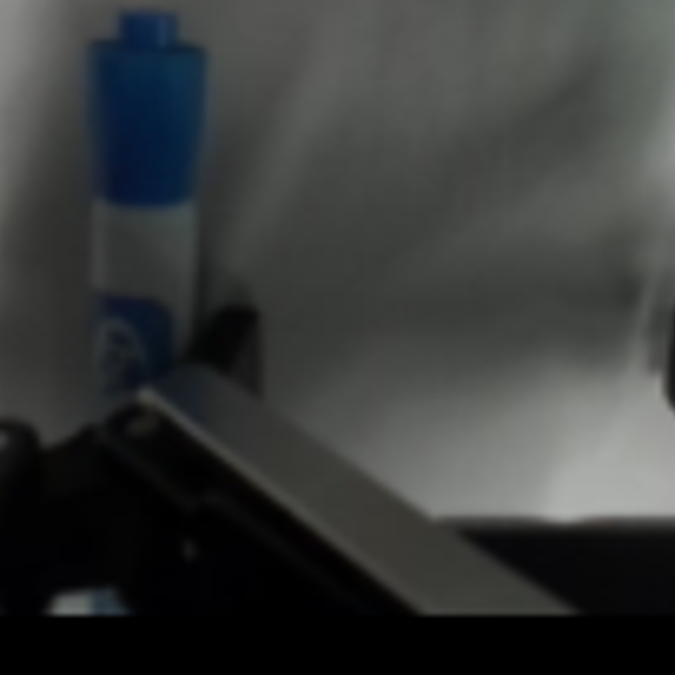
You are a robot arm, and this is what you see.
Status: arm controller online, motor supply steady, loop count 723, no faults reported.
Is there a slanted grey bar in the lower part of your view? Yes, there is.
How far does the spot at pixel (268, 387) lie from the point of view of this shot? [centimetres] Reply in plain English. I'd estimate 15.6 centimeters.
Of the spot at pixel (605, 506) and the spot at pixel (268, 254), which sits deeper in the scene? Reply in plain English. My answer is the spot at pixel (605, 506).
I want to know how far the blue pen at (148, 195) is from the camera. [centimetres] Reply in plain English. About 12.7 centimeters.
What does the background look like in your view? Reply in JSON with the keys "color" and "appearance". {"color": "grey", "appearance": "blurry, with soft lighter and darker streaks"}
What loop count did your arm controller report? 723
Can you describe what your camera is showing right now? A blurry, dim view shows an upright marker with a blue cap and a white and blue body, behind dark mechanical parts and a slanted grey bar, against a greyish backdrop.
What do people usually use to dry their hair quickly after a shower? A hair dryer
